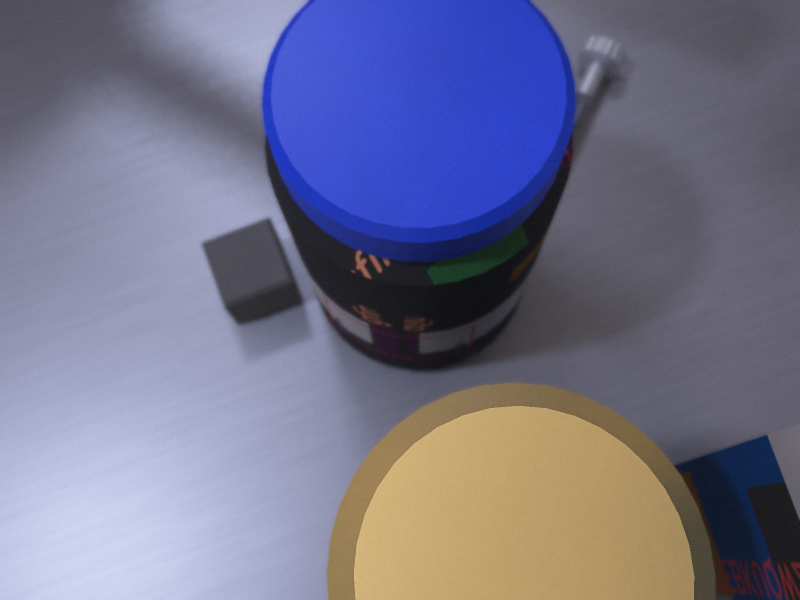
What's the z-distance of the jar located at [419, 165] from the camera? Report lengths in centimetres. About 15.8 cm from the camera.
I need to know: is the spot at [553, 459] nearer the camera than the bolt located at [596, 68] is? yes
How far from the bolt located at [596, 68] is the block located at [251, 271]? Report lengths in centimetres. ~12.3 cm
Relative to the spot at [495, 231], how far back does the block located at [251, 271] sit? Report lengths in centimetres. The block located at [251, 271] sits 8.8 cm further back.
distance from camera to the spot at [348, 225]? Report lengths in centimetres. Roughly 15.7 cm from the viewpoint.
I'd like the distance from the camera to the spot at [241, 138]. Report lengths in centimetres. Roughly 28.3 cm.
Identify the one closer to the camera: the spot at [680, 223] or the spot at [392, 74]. the spot at [392, 74]
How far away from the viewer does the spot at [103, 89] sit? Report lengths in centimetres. It's roughly 28.9 cm from the lens.
